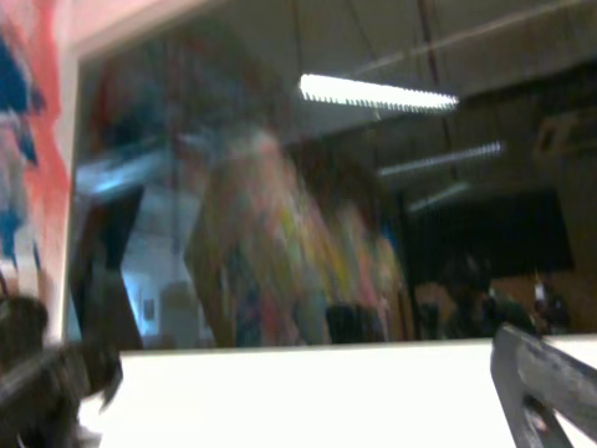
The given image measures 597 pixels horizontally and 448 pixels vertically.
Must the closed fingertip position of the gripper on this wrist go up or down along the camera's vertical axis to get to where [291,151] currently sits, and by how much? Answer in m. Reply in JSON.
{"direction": "up", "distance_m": 0.313}

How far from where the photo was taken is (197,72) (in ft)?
5.222

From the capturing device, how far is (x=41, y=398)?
0.249ft

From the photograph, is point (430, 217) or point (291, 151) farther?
point (291, 151)

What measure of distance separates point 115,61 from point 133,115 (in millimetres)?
252

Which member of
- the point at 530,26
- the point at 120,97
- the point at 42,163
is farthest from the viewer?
the point at 120,97

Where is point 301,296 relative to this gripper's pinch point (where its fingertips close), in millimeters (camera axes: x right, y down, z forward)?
(14, 235, 1406)

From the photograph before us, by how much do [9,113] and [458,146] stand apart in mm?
1578

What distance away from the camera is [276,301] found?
4.978 feet

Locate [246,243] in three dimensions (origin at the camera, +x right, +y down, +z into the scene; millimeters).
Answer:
(-202, 75, 1559)

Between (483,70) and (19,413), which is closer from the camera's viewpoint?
(19,413)

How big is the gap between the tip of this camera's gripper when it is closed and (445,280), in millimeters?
1378

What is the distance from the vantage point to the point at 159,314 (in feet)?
5.200

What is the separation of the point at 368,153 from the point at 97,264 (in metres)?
1.174

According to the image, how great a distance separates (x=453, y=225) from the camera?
1396 mm

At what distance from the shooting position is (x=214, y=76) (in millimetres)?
1583

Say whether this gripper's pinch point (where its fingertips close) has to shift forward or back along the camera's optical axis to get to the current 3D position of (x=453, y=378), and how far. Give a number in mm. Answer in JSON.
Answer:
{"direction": "forward", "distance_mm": 567}

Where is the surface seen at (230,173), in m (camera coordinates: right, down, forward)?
(-0.269, -0.199, 1.585)

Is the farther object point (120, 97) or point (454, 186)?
point (120, 97)

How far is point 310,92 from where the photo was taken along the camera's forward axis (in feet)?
5.006

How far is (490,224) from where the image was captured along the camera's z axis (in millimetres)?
1363

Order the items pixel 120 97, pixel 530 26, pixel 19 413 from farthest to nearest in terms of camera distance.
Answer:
pixel 120 97 > pixel 530 26 > pixel 19 413

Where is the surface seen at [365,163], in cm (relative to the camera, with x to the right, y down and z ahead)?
(24.2, -22.1, 149.7)

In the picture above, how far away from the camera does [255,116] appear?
1.569 m

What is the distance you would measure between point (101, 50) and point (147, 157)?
52.6 centimetres

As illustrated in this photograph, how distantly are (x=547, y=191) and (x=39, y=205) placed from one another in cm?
175.8

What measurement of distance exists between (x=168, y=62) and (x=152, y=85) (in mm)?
112
